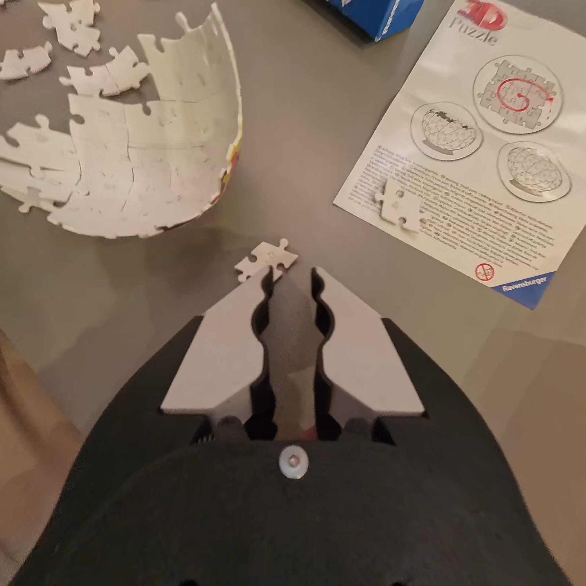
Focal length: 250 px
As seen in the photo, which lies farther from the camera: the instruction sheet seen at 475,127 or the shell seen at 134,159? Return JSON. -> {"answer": "instruction sheet"}
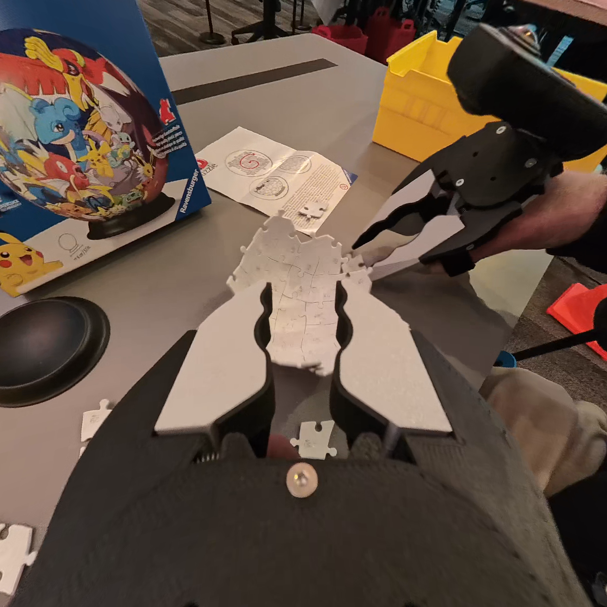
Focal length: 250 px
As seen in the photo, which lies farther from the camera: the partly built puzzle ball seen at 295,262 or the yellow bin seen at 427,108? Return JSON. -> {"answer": "yellow bin"}
